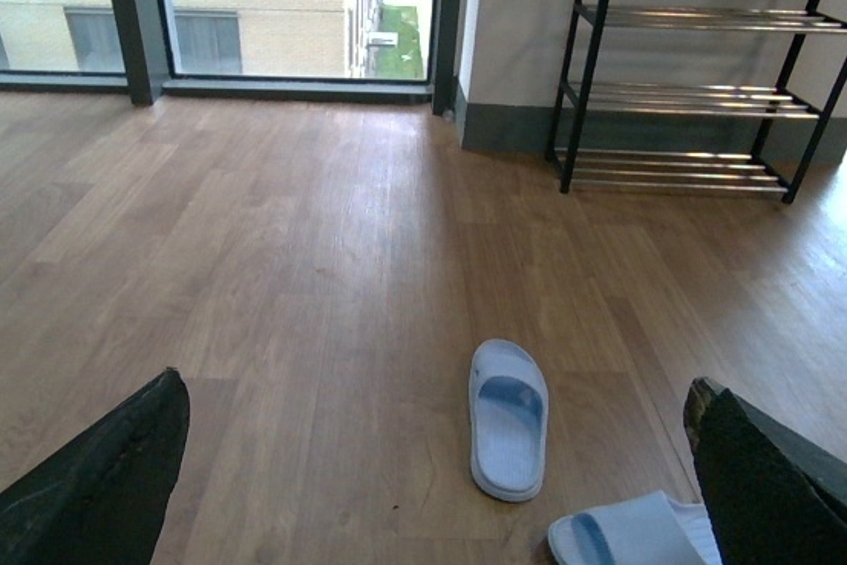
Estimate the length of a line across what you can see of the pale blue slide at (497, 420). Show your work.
Physical size ≈ 8.8 cm
Endpoints: (470, 420), (547, 420)
Size in the image = 547 - 470 = 77 px
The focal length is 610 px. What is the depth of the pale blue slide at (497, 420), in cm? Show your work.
Depth = focal length · physical size / size in the image = 610 · 8.8 / 77 = 69.7 cm
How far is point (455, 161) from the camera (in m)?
1.423
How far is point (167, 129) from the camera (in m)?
1.583
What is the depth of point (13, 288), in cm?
97.1
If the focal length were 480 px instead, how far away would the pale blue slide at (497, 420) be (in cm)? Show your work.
Depth = focal length · physical size / size in the image = 480 · 8.8 / 77 = 54.9 cm
